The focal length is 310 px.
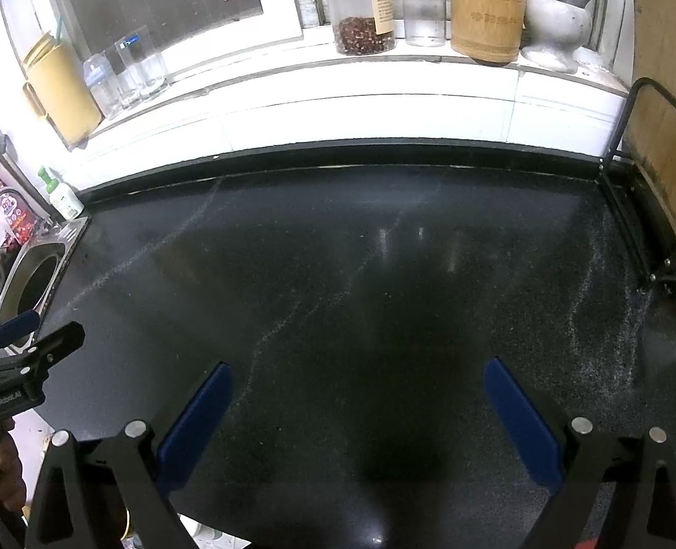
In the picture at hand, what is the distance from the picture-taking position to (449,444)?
24.1 centimetres

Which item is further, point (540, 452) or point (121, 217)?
point (121, 217)

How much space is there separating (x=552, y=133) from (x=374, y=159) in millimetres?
284

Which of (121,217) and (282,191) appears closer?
(282,191)

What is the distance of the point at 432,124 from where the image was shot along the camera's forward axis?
0.39 metres

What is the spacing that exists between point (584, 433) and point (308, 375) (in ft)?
0.89

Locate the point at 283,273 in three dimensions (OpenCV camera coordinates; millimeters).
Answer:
(-67, -1, 375)

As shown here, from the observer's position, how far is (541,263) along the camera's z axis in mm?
320

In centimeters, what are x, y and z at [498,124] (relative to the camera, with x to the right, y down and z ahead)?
(22.6, -21.6, 36.6)

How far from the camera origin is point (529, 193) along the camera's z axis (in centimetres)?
38.0

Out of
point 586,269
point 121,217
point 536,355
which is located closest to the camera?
point 536,355

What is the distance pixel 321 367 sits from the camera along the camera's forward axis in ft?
1.00

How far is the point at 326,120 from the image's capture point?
41.7 centimetres

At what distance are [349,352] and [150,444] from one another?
0.25 metres

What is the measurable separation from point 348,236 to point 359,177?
11.4cm

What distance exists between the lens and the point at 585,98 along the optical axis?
0.28 meters

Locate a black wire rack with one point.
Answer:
(673, 196)

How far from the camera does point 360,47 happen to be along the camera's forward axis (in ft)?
1.04
